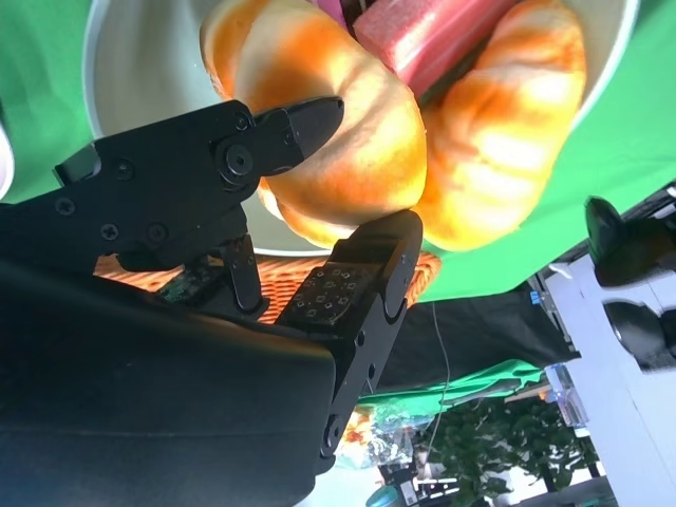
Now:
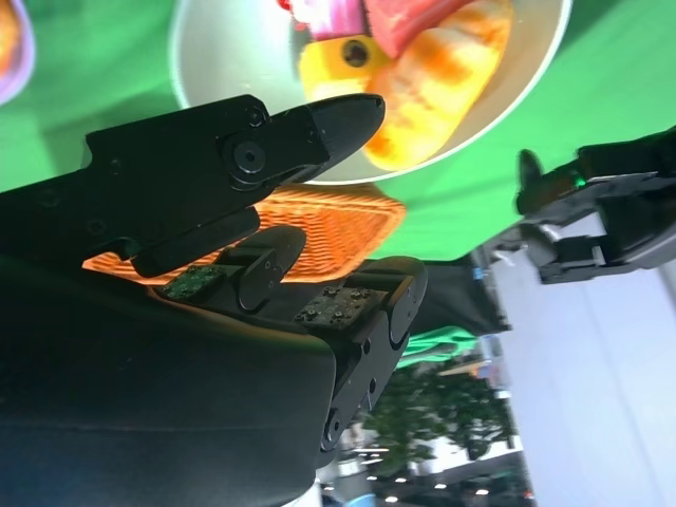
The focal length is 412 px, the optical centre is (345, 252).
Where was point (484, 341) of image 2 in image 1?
[550, 372]
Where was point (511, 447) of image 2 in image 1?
[595, 474]
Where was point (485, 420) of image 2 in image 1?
[560, 446]
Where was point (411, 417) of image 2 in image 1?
[479, 448]
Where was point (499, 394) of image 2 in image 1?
[575, 432]
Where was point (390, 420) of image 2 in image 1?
[456, 452]
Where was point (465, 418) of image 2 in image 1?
[537, 445]
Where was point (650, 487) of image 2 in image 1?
out of view
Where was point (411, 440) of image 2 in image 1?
[481, 473]
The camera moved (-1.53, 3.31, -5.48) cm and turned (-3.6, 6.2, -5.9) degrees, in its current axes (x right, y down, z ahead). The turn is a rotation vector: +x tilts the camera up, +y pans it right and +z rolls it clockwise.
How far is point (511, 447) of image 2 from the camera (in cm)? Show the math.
Match in image 1: (595, 474)
Lens distortion: small
Without the rotation = (595, 474) rotated by (3.6, -6.2, 5.9) degrees = (511, 451)
Parallax in y = 451 - 447 = 4 px, too small to triangulate
Estimated depth ~ 442.0 cm
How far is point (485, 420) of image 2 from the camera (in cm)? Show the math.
Match in image 1: (560, 446)
Lens distortion: small
Without the rotation = (560, 446) rotated by (3.6, -6.2, 5.9) degrees = (483, 425)
Parallax in y = 425 - 420 = 5 px, too small to triangulate
Estimated depth ~ 421.1 cm
